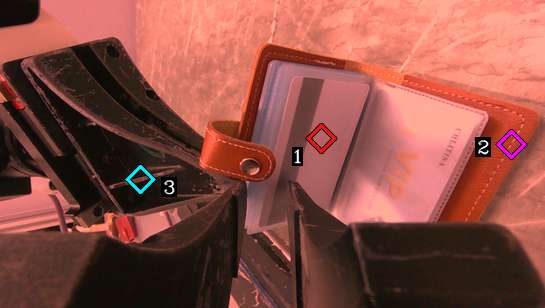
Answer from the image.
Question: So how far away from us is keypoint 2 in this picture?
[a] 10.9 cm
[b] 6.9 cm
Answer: [a] 10.9 cm

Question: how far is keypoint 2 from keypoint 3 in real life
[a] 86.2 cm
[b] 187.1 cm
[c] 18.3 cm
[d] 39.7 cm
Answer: [c] 18.3 cm

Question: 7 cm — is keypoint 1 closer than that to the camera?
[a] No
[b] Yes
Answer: [a] No

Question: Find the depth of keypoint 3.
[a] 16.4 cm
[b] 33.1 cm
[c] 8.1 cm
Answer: [a] 16.4 cm

